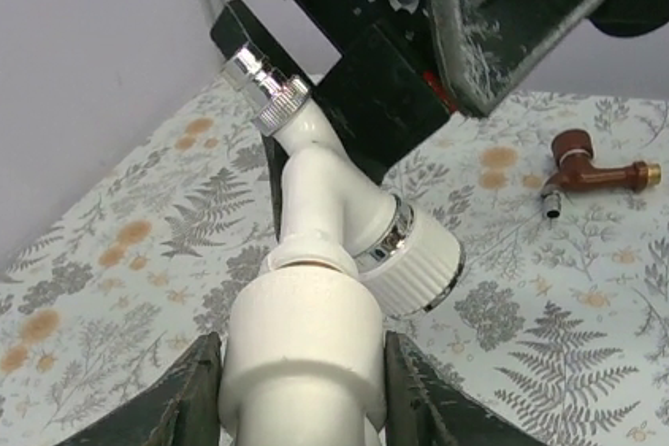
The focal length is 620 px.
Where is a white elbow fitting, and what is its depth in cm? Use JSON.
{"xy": [300, 397], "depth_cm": 12.0}
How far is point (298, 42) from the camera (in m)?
0.916
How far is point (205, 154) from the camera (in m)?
0.790
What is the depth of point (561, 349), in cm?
48.2
